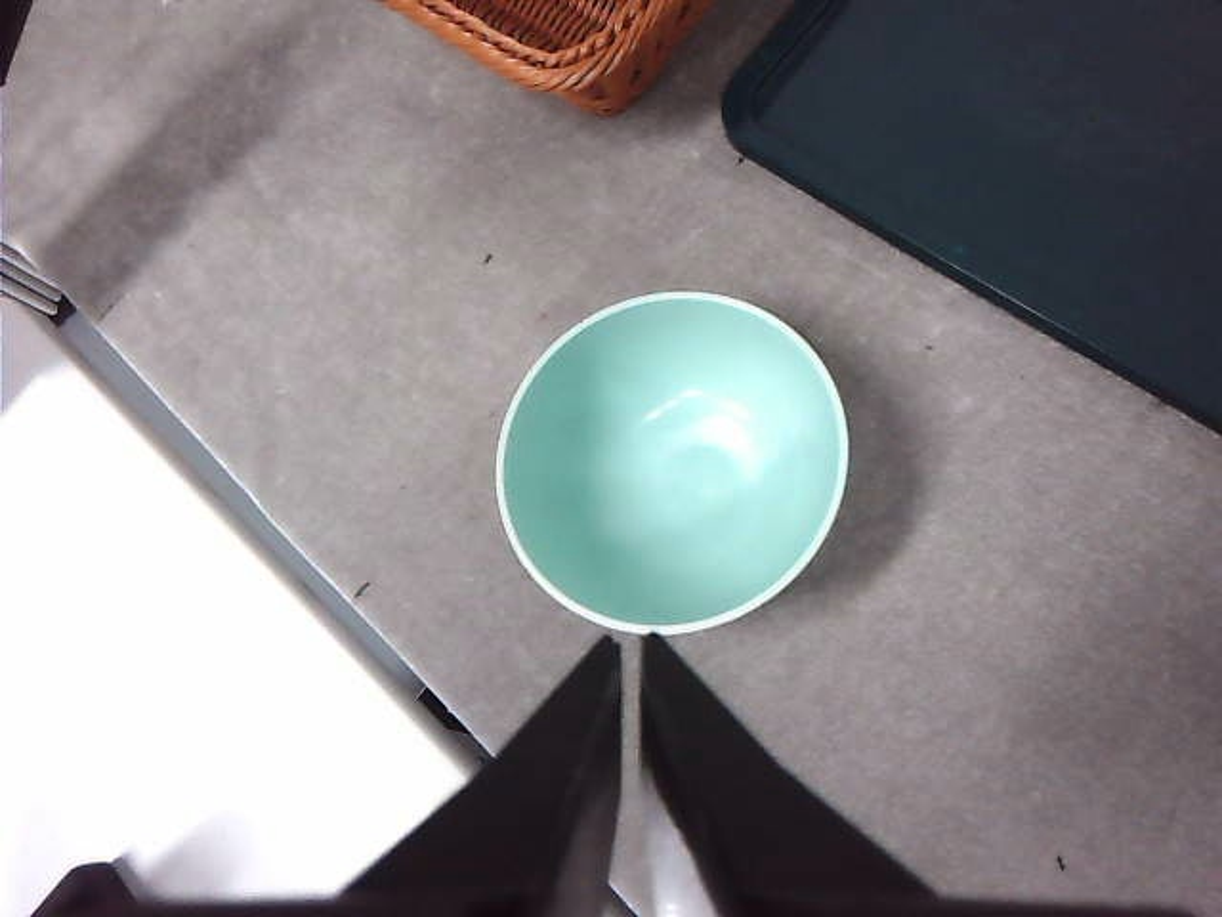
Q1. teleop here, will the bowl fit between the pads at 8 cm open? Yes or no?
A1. No.

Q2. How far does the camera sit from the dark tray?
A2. 33.8 cm.

